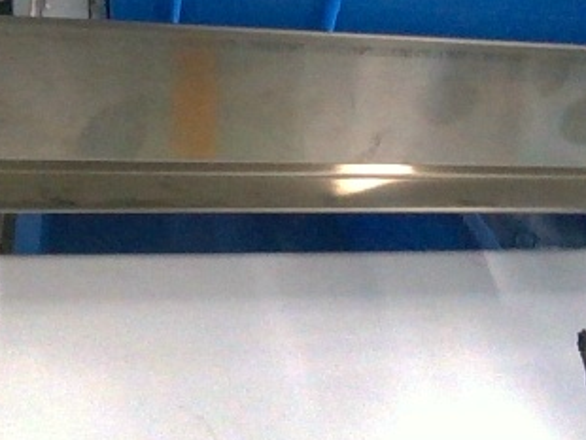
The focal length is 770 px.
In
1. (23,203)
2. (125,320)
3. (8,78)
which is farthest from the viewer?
(125,320)

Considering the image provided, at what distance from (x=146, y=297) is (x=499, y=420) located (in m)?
0.203

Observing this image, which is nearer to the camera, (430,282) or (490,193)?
(490,193)

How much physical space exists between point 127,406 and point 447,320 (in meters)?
0.197

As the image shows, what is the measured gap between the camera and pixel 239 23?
315 millimetres

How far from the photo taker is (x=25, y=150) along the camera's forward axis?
1.056ft

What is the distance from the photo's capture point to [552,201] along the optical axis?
0.423 metres

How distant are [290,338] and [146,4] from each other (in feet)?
0.696

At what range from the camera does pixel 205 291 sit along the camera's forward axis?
1.455 feet

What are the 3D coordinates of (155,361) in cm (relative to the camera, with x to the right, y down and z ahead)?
(-7.3, 7.5, 40.4)

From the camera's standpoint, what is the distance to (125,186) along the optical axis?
0.364 m

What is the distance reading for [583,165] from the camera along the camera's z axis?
40.4 cm

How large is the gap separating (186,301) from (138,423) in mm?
81

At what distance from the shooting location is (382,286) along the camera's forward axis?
476mm

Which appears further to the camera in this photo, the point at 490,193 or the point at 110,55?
the point at 490,193

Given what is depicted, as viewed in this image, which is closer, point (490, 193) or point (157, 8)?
point (157, 8)

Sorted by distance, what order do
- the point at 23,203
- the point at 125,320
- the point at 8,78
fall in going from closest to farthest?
1. the point at 8,78
2. the point at 23,203
3. the point at 125,320

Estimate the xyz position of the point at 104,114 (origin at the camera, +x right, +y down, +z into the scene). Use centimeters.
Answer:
(-8.1, -4.6, 31.9)

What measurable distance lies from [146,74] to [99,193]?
0.076 metres

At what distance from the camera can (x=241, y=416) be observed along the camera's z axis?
0.395m

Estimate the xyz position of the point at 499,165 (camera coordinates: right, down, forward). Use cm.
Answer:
(10.1, -2.8, 39.1)

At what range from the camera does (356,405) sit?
0.416 m

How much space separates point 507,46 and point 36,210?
227mm
